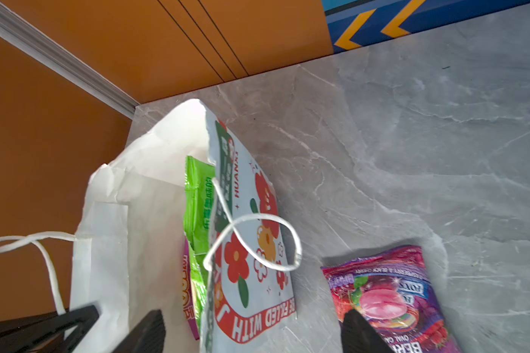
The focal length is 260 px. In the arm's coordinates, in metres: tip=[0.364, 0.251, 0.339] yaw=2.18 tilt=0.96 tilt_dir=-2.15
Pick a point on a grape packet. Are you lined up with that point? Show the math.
Grape packet: pixel (382, 286)
Spot straight below the gripper: (358, 297)
Error right in the image ~ 0.035 m
Error up in the image ~ 0.013 m
Image right, in the arm's axes = (cos(yaw), sin(yaw)) = (cos(2.18), sin(2.18)) = (-0.572, 0.820)
Image up, in the arm's axes = (-sin(yaw), cos(yaw)) = (-0.820, -0.572)
Move = error right * image right + error up * image up = 0.035 * (-0.572, 0.820) + 0.013 * (-0.820, -0.572) = (-0.031, 0.021) m
Goal = tip + move = (0.364, 0.251) + (-0.031, 0.021) = (0.333, 0.272) m
Length of the move = sqrt((-0.031)**2 + 0.021**2) = 0.037 m
Lined up (within 0.02 m)? 0.037 >= 0.02, so no
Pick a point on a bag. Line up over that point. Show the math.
Bag: pixel (127, 240)
Spot straight below the gripper: (358, 297)
Error right in the image ~ -0.199 m
Error up in the image ~ 0.059 m
Image right, in the arm's axes = (cos(yaw), sin(yaw)) = (cos(2.18), sin(2.18)) = (-0.572, 0.820)
Image up, in the arm's axes = (-sin(yaw), cos(yaw)) = (-0.820, -0.572)
Move = error right * image right + error up * image up = -0.199 * (-0.572, 0.820) + 0.059 * (-0.820, -0.572) = (0.065, -0.197) m
Goal = tip + move = (0.364, 0.251) + (0.065, -0.197) = (0.429, 0.054) m
Length of the move = sqrt(0.065**2 + (-0.197)**2) = 0.207 m
Lined up already (within 0.02 m)? 0.207 >= 0.02, so no
